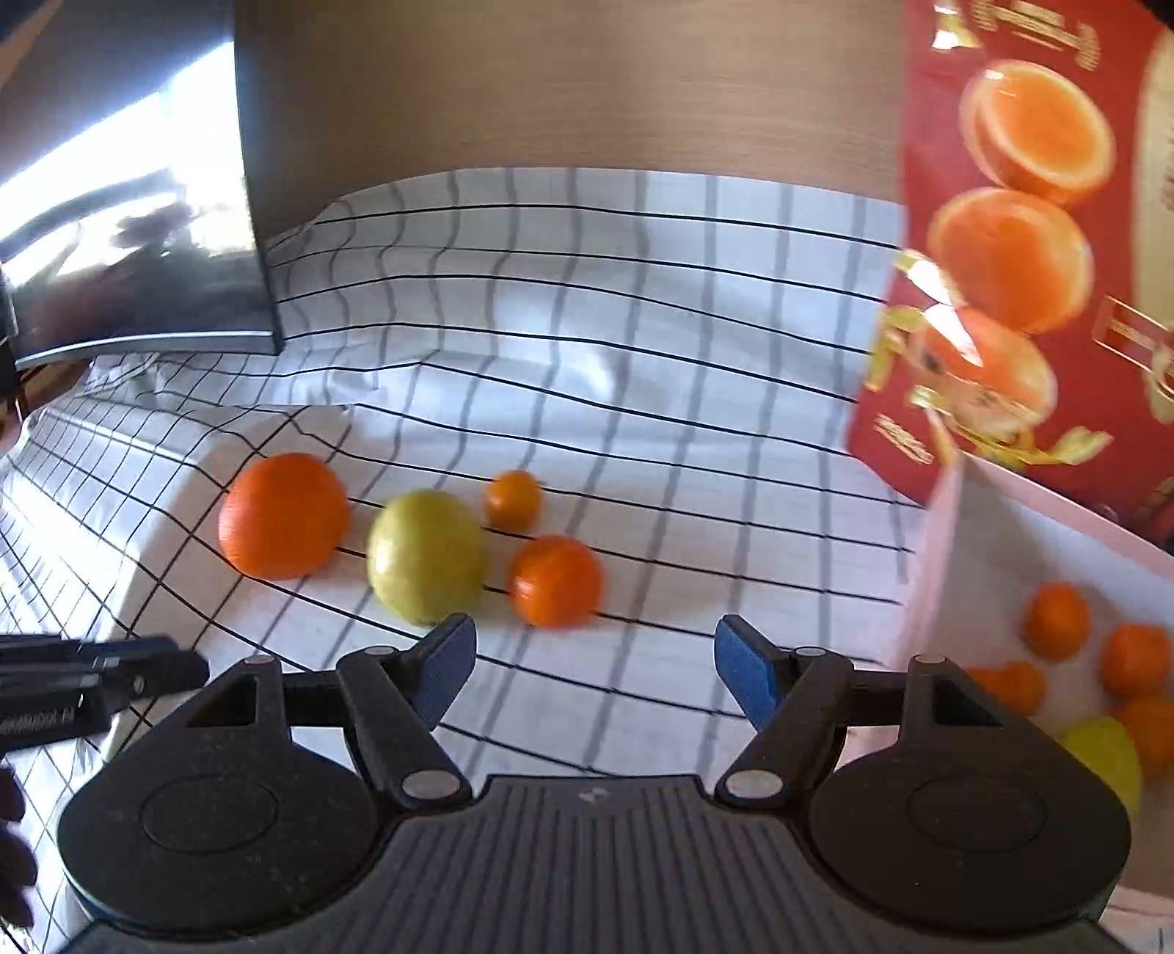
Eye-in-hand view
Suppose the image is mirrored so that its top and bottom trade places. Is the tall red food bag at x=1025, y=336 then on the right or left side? Right.
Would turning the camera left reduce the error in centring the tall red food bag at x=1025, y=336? No.
